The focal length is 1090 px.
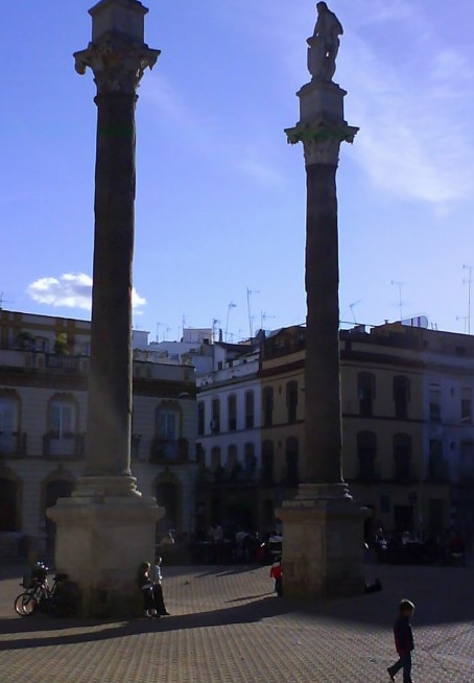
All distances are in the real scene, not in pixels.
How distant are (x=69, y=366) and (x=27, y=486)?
6.11 meters

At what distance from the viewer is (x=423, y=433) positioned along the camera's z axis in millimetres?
64443

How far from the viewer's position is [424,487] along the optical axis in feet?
206

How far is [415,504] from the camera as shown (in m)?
61.6

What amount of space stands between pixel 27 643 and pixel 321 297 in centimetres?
1143

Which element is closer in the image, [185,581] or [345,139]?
[345,139]

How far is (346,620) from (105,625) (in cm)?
446

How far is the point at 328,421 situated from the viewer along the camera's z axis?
24158 mm

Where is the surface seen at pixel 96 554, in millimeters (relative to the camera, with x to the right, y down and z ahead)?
(-2409, 3643, 18803)

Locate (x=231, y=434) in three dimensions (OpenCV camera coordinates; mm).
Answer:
(-372, 6007, 70490)

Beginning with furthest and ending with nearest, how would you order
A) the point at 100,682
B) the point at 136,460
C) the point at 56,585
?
the point at 136,460 > the point at 56,585 > the point at 100,682

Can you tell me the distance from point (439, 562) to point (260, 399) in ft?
98.0

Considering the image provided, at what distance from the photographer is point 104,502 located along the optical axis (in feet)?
62.7

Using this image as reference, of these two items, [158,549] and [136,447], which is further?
[136,447]

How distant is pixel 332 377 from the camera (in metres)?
24.4

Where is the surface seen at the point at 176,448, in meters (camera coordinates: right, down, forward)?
(-3.03, 5.39, 55.20)

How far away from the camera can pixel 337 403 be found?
24.4 m

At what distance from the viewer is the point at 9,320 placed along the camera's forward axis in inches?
2224

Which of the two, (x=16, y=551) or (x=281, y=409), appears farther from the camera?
(x=281, y=409)

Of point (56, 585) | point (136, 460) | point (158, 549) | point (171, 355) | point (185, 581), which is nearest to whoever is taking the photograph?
point (56, 585)

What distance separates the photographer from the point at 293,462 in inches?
2495

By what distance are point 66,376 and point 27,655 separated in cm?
3811

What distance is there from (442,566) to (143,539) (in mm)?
19767
